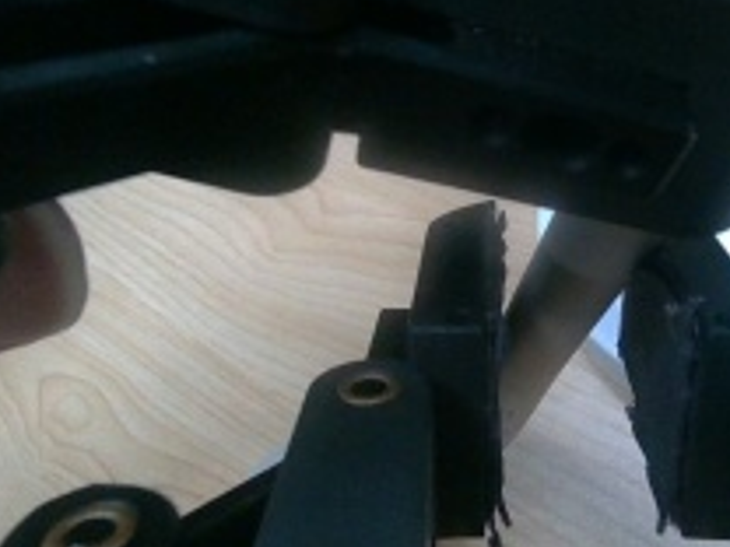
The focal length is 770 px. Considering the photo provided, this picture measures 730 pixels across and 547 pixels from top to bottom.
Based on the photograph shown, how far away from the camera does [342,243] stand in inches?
12.13

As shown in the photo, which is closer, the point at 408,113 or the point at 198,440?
the point at 408,113

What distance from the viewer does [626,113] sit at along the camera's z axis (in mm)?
57

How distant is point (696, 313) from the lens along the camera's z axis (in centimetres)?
9.1

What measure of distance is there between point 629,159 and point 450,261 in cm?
5.2

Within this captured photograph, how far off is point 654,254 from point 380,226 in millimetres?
206

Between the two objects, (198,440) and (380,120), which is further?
(198,440)

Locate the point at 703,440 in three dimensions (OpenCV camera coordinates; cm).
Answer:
(4.4, 2.2, 9.4)

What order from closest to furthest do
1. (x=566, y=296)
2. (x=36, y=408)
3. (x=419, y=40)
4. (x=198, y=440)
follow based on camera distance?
(x=419, y=40) < (x=566, y=296) < (x=198, y=440) < (x=36, y=408)

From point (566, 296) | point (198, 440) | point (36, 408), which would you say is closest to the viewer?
point (566, 296)

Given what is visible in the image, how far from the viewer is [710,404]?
0.09 meters

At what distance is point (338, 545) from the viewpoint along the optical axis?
6.8cm

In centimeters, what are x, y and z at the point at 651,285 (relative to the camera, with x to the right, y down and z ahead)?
(4.0, 0.2, 10.3)

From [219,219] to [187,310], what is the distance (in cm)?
5.9

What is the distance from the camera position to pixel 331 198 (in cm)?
33.6

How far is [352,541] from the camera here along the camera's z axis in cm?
6.8

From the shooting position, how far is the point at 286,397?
25.8cm

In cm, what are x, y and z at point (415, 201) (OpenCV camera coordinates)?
(2.1, -2.9, 30.8)

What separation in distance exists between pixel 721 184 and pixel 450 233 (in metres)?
0.06

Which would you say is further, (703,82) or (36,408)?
(36,408)

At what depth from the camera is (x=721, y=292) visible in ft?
0.31

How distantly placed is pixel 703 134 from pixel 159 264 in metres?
0.32

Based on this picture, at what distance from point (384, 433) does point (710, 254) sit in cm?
5.5
